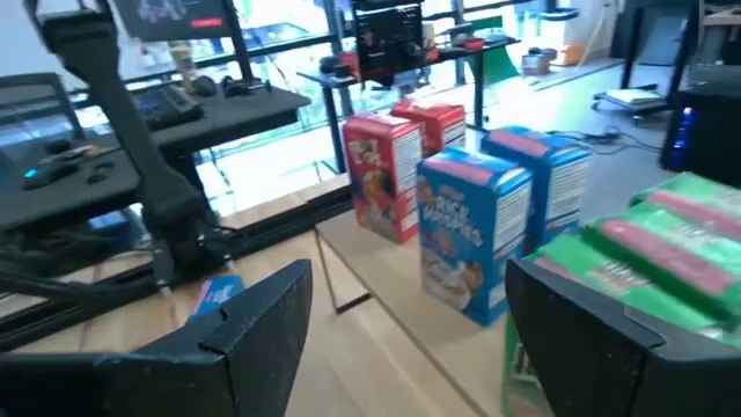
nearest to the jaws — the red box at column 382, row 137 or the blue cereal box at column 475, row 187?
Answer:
the blue cereal box
